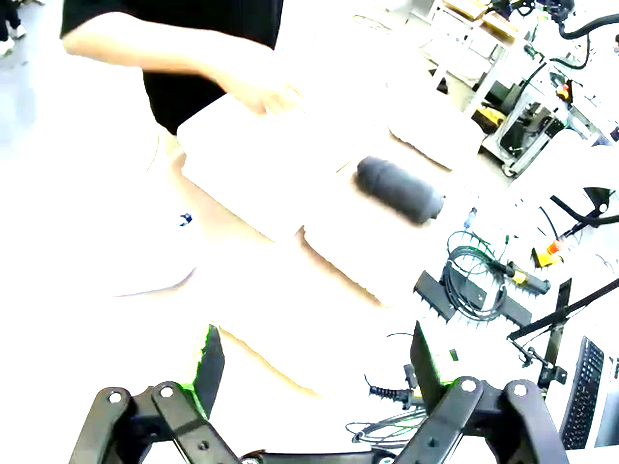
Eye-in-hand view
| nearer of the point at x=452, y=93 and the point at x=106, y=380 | The point at x=106, y=380. |
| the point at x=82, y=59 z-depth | 2.09 meters. |
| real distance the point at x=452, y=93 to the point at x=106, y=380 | 3.25 meters. |
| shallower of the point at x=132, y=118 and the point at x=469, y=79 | The point at x=132, y=118. |
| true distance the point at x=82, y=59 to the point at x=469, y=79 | 3.50 meters. |
